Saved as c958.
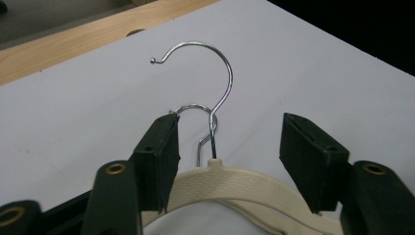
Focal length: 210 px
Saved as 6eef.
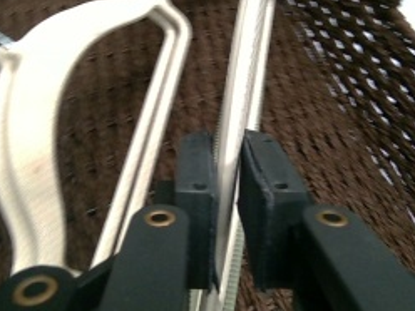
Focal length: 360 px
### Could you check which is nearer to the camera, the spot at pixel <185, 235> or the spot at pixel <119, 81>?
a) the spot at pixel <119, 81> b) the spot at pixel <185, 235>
b) the spot at pixel <185, 235>

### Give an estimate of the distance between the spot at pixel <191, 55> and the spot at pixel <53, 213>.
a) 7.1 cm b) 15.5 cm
b) 15.5 cm

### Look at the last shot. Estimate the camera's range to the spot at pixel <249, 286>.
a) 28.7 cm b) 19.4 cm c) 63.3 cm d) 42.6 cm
b) 19.4 cm

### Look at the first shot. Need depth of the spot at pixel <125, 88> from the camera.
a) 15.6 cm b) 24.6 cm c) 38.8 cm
b) 24.6 cm

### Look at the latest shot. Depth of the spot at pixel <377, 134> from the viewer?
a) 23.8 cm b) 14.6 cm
a) 23.8 cm

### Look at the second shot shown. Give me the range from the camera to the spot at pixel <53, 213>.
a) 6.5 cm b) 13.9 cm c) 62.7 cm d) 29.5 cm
b) 13.9 cm

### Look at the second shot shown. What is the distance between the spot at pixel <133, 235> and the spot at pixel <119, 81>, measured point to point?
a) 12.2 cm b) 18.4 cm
b) 18.4 cm

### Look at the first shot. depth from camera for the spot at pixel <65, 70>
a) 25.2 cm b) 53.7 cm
a) 25.2 cm

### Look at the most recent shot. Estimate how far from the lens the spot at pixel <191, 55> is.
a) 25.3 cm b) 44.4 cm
a) 25.3 cm

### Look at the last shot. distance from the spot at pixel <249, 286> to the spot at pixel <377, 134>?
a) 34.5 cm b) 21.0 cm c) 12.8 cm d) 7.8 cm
c) 12.8 cm

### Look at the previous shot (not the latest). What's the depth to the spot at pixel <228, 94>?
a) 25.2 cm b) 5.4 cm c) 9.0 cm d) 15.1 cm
a) 25.2 cm

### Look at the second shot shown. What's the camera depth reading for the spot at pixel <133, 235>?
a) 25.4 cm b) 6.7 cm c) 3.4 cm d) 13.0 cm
b) 6.7 cm

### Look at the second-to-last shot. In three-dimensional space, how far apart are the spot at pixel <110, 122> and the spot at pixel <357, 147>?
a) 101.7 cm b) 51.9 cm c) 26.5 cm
c) 26.5 cm

